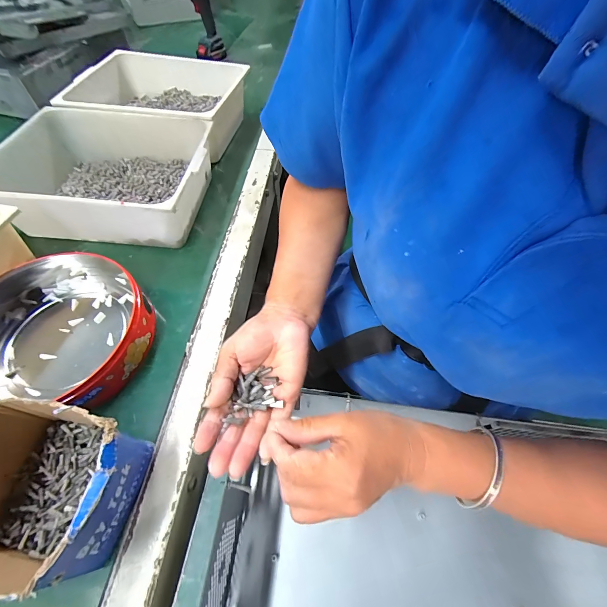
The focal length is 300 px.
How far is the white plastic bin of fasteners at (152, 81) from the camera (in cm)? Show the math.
Opposite edges: (77, 76), (236, 132)
True span ≈ 41.9 cm
Span in the image = √((236 − 77)² + (132 − 76)²) = 169 px
Depth = focal length × true span / span in the image = 300 × 41.9 / 169 = 74.4 cm
